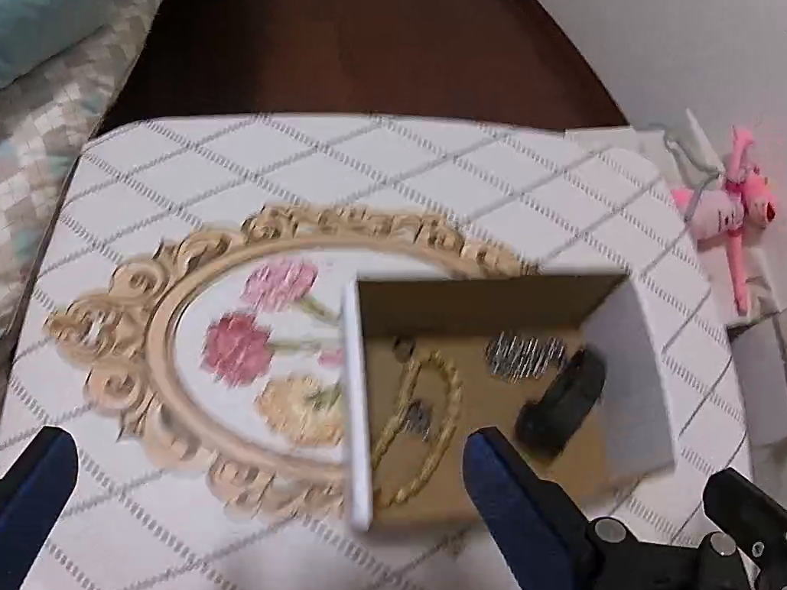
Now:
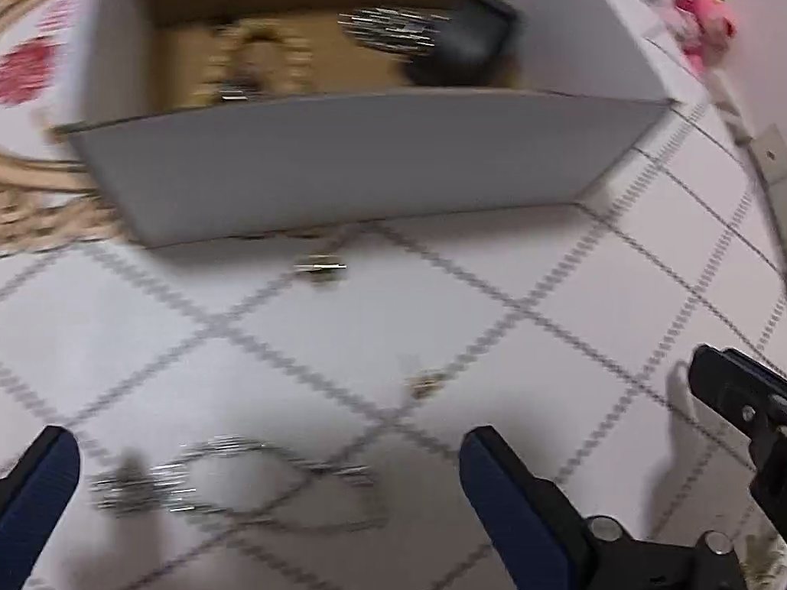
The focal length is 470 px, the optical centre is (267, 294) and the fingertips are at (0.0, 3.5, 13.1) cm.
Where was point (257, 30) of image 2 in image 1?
[425, 360]
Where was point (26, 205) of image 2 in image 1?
[253, 480]
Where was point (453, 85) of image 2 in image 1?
[552, 449]
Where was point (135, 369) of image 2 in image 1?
out of view
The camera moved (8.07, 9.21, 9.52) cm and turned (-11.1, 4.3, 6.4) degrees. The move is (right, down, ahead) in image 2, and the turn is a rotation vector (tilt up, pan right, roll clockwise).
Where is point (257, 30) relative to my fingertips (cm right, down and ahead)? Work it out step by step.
Same point in image 1: (425, 360)
Lens distortion: too large to triangulate
Depth by eye ~ 18.2 cm
Right of the camera ~ -0.4 cm
Down from the camera ~ -11.5 cm
From the fingertips = (right, down, depth) - fingertips = (-0.4, -11.5, 18.2) - (0.0, 3.5, 13.1) = (-0.4, -15.0, 5.1) cm
Between the fingers? no
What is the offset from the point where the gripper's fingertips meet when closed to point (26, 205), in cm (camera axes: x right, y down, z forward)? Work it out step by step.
Same point in image 1: (253, 480)
Lens distortion: too large to triangulate
Depth by eye ~ 16.9 cm
Right of the camera ~ -9.7 cm
Down from the camera ~ -3.6 cm
From the fingertips = (right, down, depth) - fingertips = (-9.7, -3.6, 16.9) - (0.0, 3.5, 13.1) = (-9.7, -7.1, 3.8) cm
Between the fingers? no
